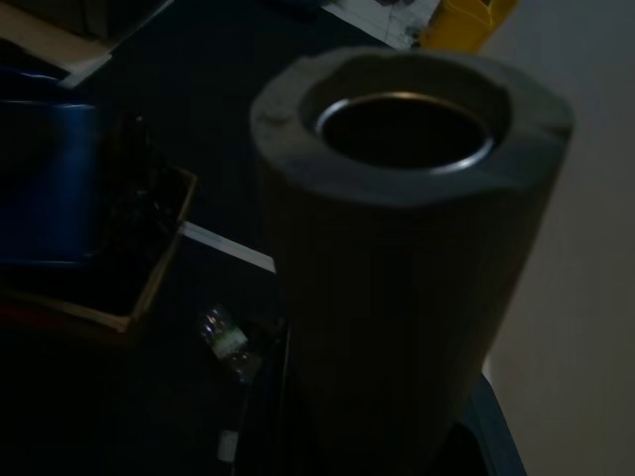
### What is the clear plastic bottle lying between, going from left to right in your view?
The open box and the large tube

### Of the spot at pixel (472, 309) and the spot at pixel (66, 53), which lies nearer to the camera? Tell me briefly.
That's the spot at pixel (472, 309).

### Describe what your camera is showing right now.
A dim view looks down on a large, dark greyish tube with an open round top, with a box holding something blue, a clear plastic bottle and a pale wall around it.

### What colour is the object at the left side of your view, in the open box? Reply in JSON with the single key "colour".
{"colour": "blue"}

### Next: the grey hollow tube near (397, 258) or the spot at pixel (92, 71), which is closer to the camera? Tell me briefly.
The grey hollow tube near (397, 258).

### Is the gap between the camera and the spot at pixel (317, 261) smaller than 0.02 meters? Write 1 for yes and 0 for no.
0

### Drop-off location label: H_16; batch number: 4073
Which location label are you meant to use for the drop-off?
The drop-off location label is H_16.

